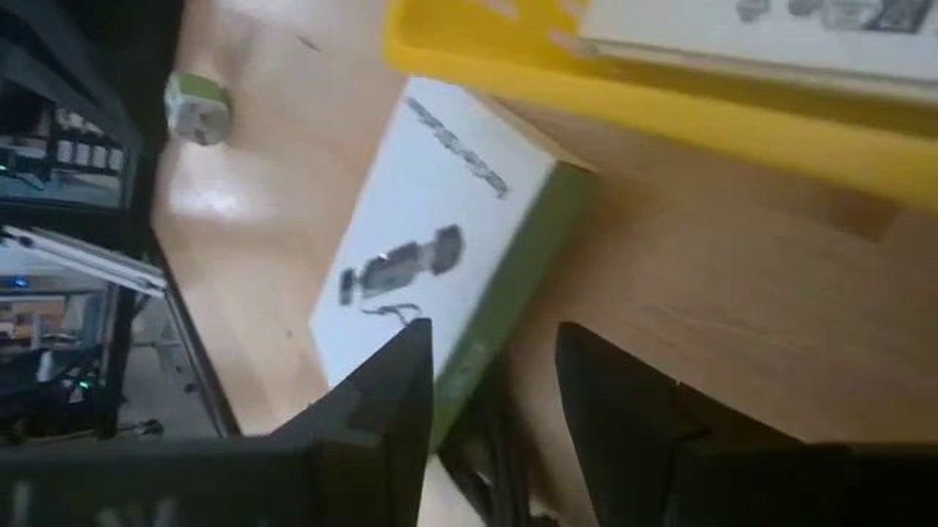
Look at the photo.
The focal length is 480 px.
**Question:** How big is the gap between the gripper tips and the box at (474,198)?
**Answer:** 3.9 centimetres

